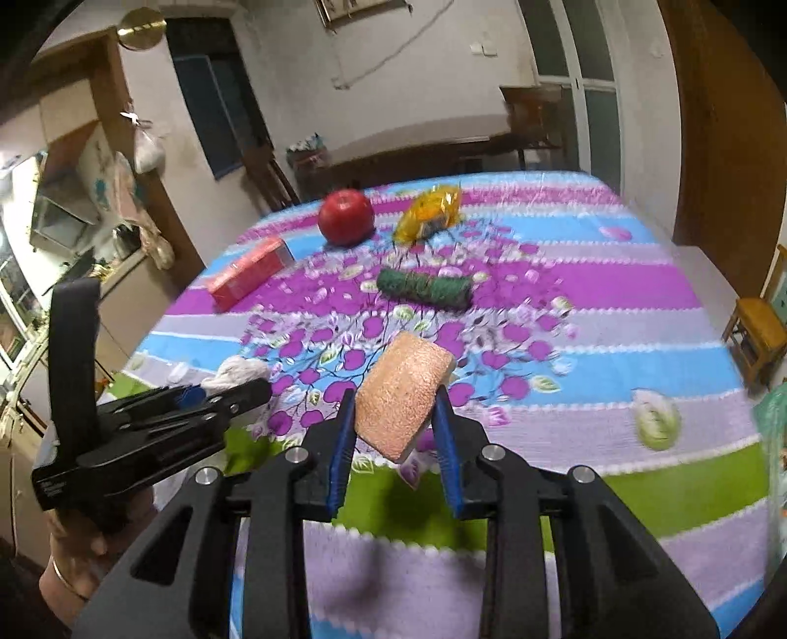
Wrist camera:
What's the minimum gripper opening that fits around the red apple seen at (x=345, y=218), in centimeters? 7.9cm
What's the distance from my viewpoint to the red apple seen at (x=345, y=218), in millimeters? 384mm
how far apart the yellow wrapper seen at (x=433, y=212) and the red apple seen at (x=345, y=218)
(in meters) 0.117m
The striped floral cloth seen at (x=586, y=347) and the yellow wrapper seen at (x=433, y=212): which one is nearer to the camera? The striped floral cloth
